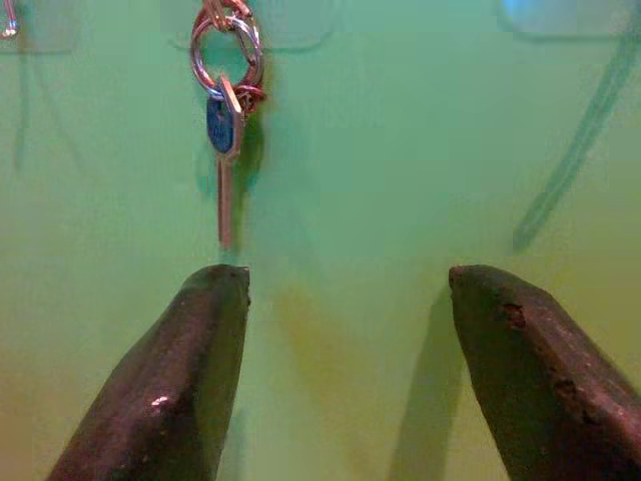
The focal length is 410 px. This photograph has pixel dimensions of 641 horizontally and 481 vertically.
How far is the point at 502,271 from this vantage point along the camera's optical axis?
93 mm

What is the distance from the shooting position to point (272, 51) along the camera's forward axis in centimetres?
11.0

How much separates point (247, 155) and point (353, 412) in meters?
0.086

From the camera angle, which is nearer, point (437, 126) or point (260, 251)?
point (437, 126)

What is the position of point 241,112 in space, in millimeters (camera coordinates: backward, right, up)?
(-108, -21, 33)

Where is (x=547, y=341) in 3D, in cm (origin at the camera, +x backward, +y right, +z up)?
(-6.6, 3.7, -1.7)

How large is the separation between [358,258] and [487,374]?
0.046 meters

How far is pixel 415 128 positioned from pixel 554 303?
5.3 cm

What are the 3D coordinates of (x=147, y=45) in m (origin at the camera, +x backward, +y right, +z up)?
(-0.122, -0.052, 0.057)

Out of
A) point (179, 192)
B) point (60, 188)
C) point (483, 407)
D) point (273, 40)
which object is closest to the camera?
point (483, 407)

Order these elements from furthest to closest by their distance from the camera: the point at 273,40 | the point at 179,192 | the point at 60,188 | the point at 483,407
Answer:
the point at 60,188 → the point at 179,192 → the point at 273,40 → the point at 483,407

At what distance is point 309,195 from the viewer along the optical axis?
0.387 feet

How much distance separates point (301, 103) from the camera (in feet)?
0.367

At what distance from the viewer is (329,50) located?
0.106m

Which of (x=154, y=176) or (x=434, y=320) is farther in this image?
(x=154, y=176)

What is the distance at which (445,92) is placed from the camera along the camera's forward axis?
10.1 cm

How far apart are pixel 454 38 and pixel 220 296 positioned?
0.080 m

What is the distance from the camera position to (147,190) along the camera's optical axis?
13.8 centimetres

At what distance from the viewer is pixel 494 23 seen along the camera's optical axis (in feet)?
0.307

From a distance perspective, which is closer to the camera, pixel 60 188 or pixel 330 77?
pixel 330 77

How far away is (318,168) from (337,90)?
0.070 feet

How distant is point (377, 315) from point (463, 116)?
5.9cm

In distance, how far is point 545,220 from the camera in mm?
100
